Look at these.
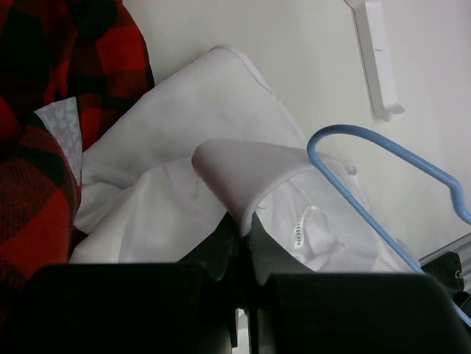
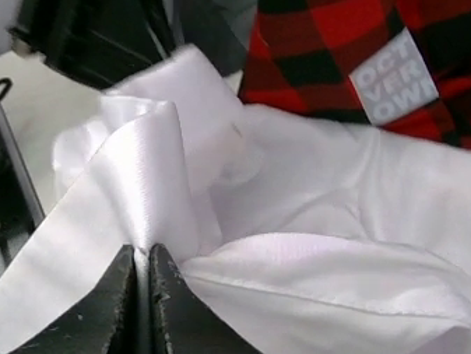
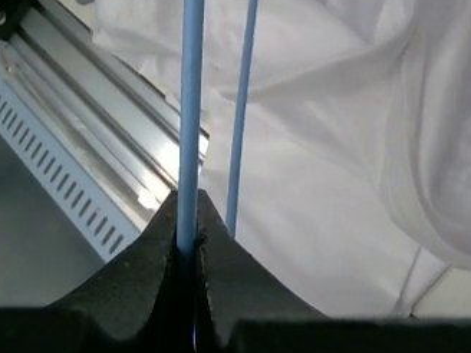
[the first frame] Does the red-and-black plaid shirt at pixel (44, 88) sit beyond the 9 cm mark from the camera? yes
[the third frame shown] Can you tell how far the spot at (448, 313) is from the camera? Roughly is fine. The spot at (448, 313) sits about 34 cm away.
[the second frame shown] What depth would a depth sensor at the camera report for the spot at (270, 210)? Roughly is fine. Its depth is about 43 cm.
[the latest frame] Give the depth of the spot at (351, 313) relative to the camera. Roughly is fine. Looks like 35 cm.
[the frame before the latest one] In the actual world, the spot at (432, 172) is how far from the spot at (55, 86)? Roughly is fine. My estimate is 44 cm.
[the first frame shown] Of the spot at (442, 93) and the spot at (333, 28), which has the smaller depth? Should be the spot at (333, 28).
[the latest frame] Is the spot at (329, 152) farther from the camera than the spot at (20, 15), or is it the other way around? The spot at (20, 15) is deeper.
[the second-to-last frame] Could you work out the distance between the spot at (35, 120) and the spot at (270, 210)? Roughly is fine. Best guess: 33 cm.
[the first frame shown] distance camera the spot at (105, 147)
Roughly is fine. The spot at (105, 147) sits about 25 cm away.
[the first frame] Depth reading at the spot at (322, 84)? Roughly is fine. Looks like 37 cm.
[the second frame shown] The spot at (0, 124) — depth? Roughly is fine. About 61 cm.
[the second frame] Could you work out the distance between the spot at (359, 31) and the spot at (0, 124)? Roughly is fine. roughly 44 cm
